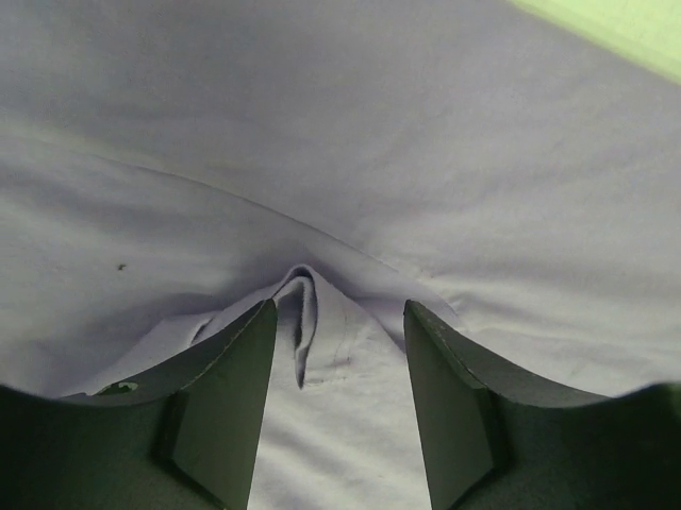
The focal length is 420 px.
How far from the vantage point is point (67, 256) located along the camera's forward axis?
15.8 centimetres

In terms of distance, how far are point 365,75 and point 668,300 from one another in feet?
0.611

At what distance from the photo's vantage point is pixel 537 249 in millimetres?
186

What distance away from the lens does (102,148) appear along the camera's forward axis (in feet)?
0.466

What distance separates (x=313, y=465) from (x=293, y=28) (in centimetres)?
21.7

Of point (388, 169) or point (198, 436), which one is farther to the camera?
point (388, 169)

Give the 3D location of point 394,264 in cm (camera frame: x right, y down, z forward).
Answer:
(2.4, -0.1, 18.1)

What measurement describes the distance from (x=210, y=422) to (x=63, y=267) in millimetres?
117

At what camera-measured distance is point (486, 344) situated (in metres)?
0.212

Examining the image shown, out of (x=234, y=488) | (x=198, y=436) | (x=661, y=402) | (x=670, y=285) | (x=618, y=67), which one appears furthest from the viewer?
(x=670, y=285)

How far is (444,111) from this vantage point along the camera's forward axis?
152 mm

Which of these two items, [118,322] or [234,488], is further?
[118,322]

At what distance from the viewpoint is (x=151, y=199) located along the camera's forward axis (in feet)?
0.500

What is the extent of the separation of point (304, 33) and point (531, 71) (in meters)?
0.082

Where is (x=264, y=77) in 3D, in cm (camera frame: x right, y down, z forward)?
(-2.4, -6.3, 13.9)

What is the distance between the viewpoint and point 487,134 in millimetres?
158

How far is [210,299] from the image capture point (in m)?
0.175

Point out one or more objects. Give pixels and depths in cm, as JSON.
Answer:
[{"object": "raised ridge", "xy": [303, 319], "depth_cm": 18.4}]
